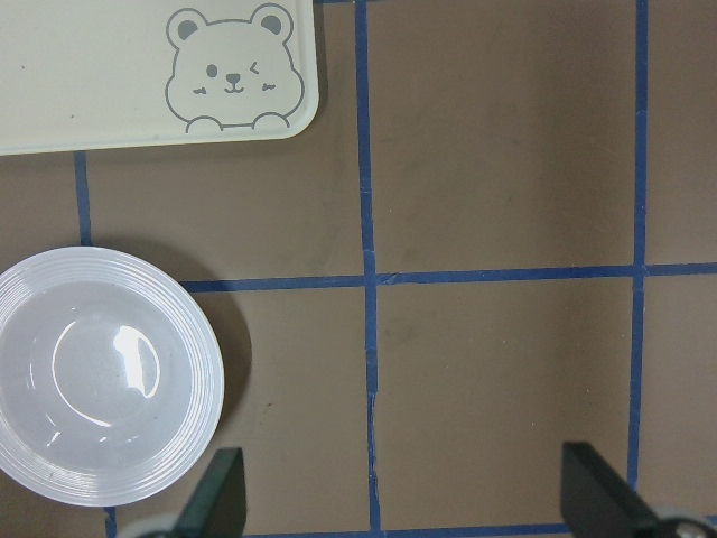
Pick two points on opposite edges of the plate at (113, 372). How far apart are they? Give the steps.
Actual size ≈ 22.3 cm
Edges: (112, 250), (112, 504)
Apparent size = 504 - 250 = 254 px
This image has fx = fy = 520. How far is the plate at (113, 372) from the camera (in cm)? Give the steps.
Depth = focal length * actual size / apparent size = 520 * 22.3 / 254 = 45.7 cm
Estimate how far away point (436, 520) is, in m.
0.49
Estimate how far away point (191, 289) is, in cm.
46.2
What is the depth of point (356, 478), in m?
0.48
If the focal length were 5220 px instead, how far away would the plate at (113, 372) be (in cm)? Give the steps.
Depth = focal length * actual size / apparent size = 5220 * 22.3 / 254 = 458.3 cm
